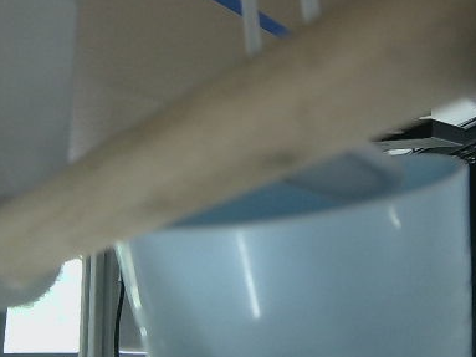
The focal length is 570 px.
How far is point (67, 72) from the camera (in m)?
0.12
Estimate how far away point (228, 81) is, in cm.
5.9
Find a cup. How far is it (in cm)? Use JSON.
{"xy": [303, 317], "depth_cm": 9.9}
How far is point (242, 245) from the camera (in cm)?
9.7
